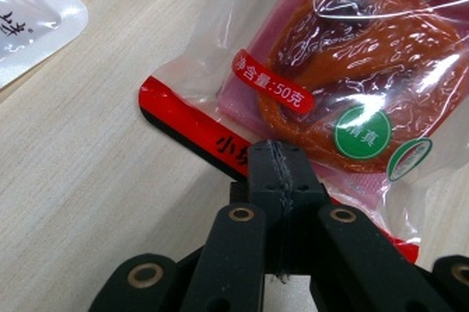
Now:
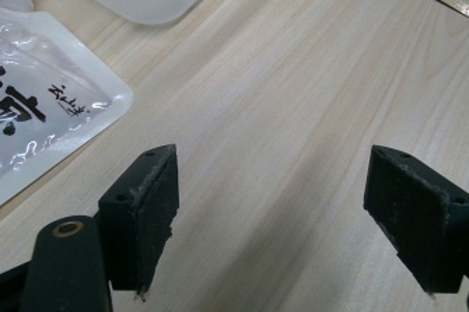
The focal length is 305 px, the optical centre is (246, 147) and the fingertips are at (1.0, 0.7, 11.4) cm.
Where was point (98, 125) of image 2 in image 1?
[44, 49]
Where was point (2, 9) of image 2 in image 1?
out of view
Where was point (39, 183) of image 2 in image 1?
out of view
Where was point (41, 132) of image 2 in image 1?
out of view
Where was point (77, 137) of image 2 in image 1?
[16, 64]
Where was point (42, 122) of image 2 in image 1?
out of view
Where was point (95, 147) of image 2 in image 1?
[42, 75]
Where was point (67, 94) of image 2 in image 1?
[0, 6]
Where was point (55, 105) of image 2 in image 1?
out of view
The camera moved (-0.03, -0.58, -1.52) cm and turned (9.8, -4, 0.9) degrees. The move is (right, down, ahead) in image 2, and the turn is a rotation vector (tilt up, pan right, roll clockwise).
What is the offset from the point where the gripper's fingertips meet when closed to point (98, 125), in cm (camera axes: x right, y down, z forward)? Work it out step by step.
Match in image 1: (44, 49)
Lens distortion: small
Corrected for the turn = (44, 49) rotated by (-9.8, 4, -0.9) degrees = (79, 110)
Disparity in x = 79 - 98 = -19 px
Pixels from centre = 79 - 246 = -167 px
Depth = (focal length × move right - pixels from centre × move ahead) / disparity = (305 × (-0.03) - (-167) × (-1.52)) / (-19) = (-9.15 - 253.84) / (-19) = -262.99 / (-19) = 13.8 cm
Right of the camera = (x - centre x) × depth / focal length = (98 - 246) × 13.8 / 305 = -6.7 cm
Down from the camera = (y - centre y) × depth / focal length = (125 - 147) × 13.8 / 305 = -1.0 cm
From the fingertips = (right, down, depth) - fingertips = (-6.7, -1.0, 13.8) - (1.0, 0.7, 11.4) = (-7.7, -1.7, 2.4) cm
If I closed now, would that point be between the fingertips? no
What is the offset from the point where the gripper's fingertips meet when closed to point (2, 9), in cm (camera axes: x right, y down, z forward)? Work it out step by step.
Match in image 1: out of view, so can't triangulate
Estimated depth ≈ 13.8 cm
Right of the camera ≈ -11.2 cm
Down from the camera ≈ -6.3 cm
From the fingertips = (right, down, depth) - fingertips = (-11.2, -6.3, 13.8) - (1.0, 0.7, 11.4) = (-12.2, -7.0, 2.4) cm
If I closed now, would that point be between the fingertips? no
